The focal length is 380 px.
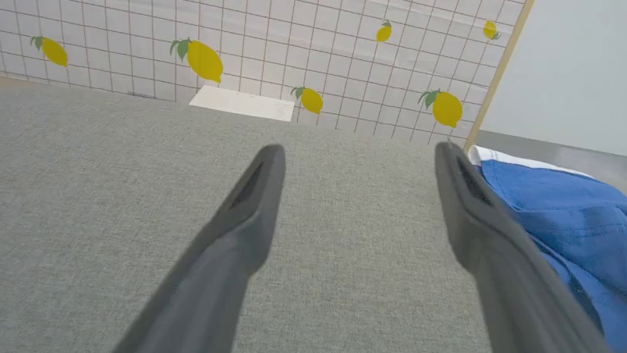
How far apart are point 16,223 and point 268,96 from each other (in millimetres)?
707

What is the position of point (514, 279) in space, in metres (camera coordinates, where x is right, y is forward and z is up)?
(0.036, 0.067, -0.018)

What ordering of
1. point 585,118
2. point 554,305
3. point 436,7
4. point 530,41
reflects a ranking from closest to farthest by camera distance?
point 554,305, point 436,7, point 530,41, point 585,118

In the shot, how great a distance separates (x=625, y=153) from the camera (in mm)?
1146

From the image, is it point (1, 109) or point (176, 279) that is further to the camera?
point (1, 109)

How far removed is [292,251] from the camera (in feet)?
0.849

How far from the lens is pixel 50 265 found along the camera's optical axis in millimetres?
228

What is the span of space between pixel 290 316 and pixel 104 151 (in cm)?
20.5

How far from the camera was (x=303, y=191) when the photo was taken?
0.310 m

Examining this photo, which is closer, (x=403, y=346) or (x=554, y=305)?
(x=554, y=305)

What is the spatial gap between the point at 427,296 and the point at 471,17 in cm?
72.6

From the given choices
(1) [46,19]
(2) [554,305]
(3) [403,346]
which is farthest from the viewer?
(1) [46,19]

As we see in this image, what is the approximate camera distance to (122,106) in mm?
385

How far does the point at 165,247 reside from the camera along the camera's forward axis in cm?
24.7

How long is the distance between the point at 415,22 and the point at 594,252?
67.0 centimetres

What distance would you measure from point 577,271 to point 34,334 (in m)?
0.307

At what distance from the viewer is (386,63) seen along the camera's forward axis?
0.845 m

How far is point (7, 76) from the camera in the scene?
3.013 ft

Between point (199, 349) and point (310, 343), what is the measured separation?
0.516 ft

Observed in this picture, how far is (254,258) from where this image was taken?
0.086 meters

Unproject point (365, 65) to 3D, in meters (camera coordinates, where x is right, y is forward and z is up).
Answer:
(0.119, 0.851, 0.260)

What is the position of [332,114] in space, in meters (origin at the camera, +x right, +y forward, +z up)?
(0.047, 0.932, 0.157)

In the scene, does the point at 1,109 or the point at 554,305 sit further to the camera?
the point at 1,109
